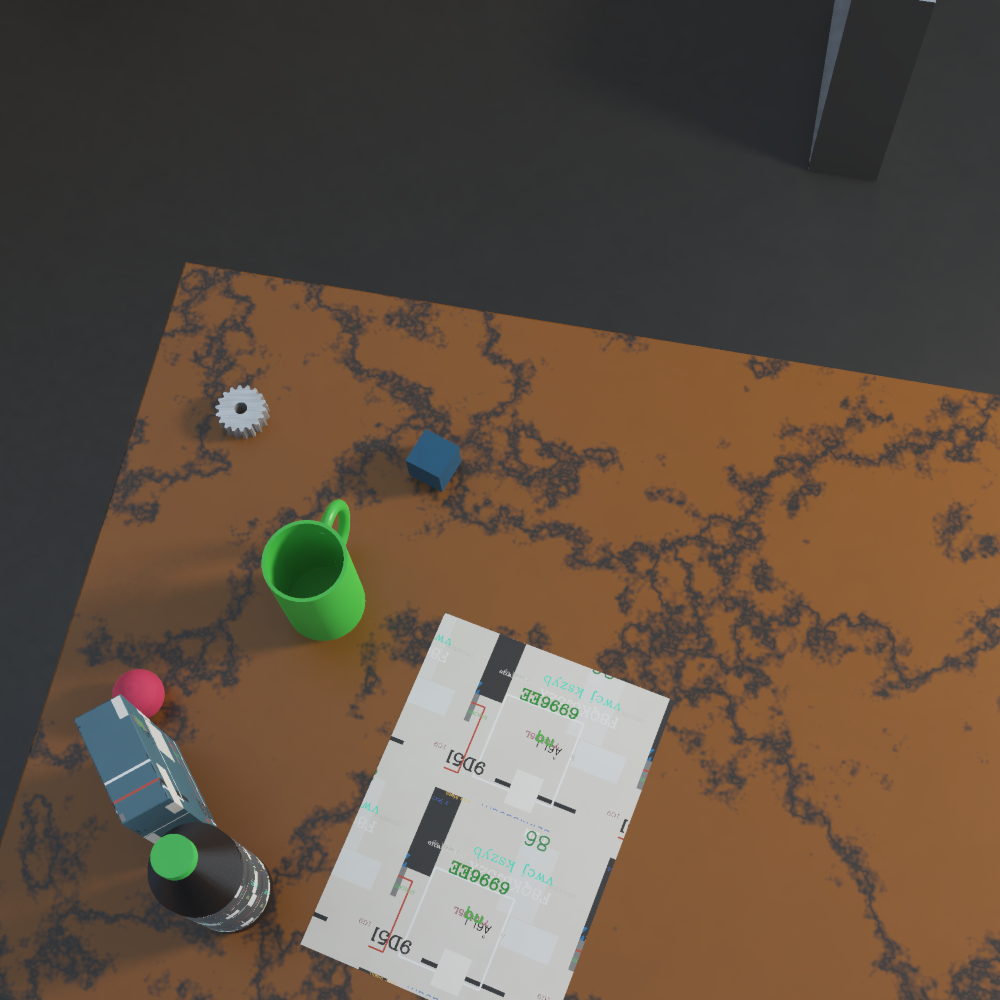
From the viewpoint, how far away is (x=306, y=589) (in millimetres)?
1322

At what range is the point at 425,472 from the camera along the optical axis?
132.9 centimetres

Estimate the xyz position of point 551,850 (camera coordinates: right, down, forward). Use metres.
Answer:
(0.042, 0.285, 1.236)

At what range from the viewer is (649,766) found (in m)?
1.257

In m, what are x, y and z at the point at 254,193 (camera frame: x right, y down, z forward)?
(-0.405, -0.505, 2.510)

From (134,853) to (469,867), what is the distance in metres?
0.276

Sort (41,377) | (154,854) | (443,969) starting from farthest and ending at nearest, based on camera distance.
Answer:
(41,377) → (443,969) → (154,854)

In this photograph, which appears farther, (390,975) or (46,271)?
(46,271)

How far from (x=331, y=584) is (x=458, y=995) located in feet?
1.177

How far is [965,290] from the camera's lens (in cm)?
238.8

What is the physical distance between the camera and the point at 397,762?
1.268 meters

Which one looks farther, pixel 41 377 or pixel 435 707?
pixel 41 377

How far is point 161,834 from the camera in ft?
3.802

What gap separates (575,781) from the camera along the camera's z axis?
1.256 m

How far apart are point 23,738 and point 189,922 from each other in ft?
3.474

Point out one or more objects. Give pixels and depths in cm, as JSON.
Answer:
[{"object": "mug", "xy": [312, 571], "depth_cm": 132.8}, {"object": "bottle", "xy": [209, 878], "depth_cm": 107.8}]

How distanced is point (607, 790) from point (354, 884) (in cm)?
21.9

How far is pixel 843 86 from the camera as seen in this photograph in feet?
7.422
